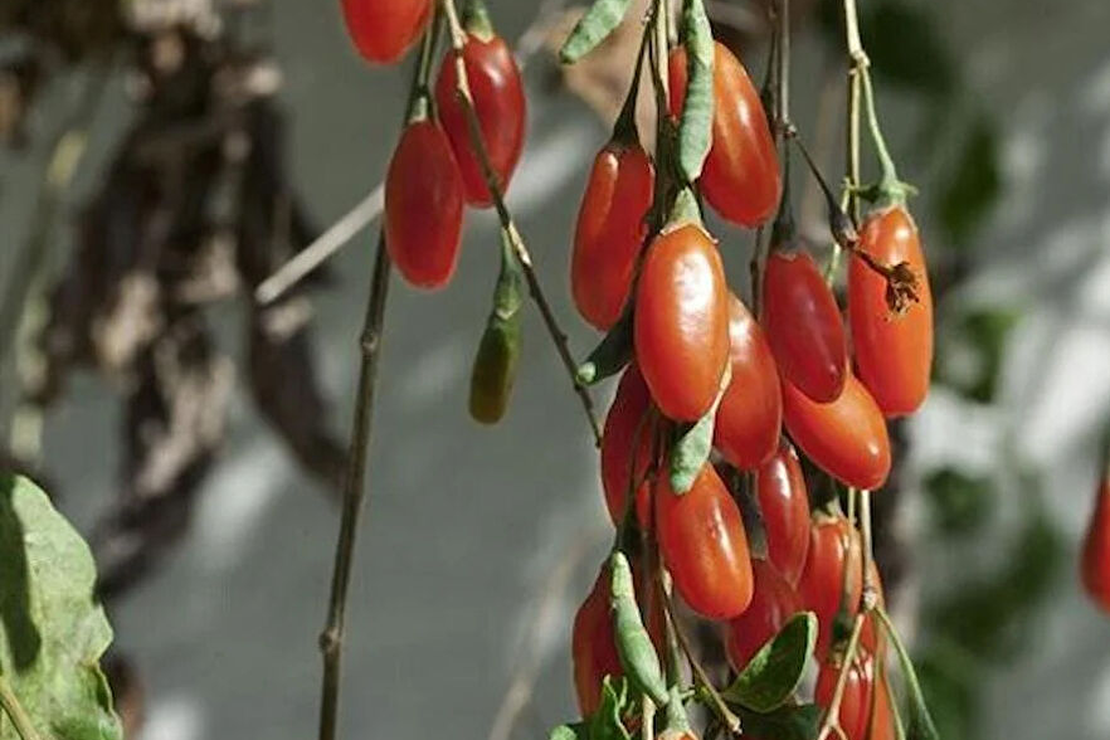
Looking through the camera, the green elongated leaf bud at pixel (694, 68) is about 0.364 metres away.
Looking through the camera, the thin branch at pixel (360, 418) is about 0.431 metres away.
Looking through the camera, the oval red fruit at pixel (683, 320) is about 0.365 metres away.
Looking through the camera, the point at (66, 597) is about 0.421 metres away.
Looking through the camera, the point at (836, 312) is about 0.387 metres away.
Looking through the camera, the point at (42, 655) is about 0.420 metres away.
